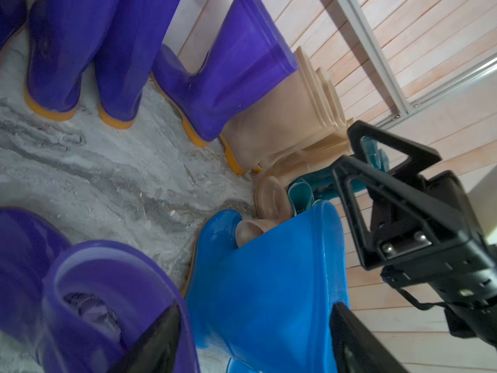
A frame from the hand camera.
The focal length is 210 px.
How far is the purple rain boot at [249, 62] from the end effector fingertips?
Options: 35.2 cm | 61.1 cm
Answer: 35.2 cm
What translation, sideways and vertical only, points the jaws at the purple rubber boot at [69, 25]?
Options: right: 17.6 cm / down: 13.1 cm | right: 17.6 cm / up: 13.1 cm | left: 17.6 cm / down: 13.1 cm | left: 17.6 cm / up: 13.1 cm
Answer: left: 17.6 cm / up: 13.1 cm
distance left right from fingers to the beige boot at [291, 117]?
Options: right: 7.0 cm | left: 7.0 cm
Answer: right: 7.0 cm
